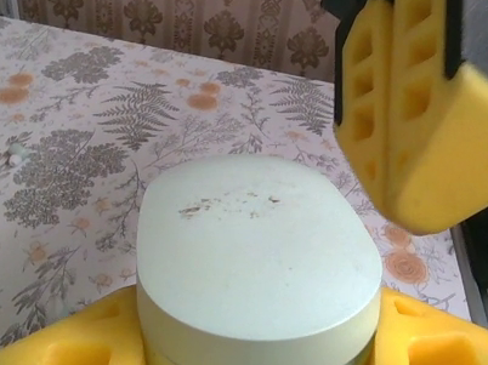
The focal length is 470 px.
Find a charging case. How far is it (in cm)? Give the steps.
Location: (260, 269)
Edges: (137, 294), (379, 294)
Size in pixels = 379 - 137 = 242 px
Physical size ≈ 3.4 cm
Depth = focal length × physical size / size in pixels = 470 × 3.4 / 242 = 6.6 cm
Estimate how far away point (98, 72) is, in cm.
66.1
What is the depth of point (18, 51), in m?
0.680
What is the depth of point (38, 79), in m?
0.624
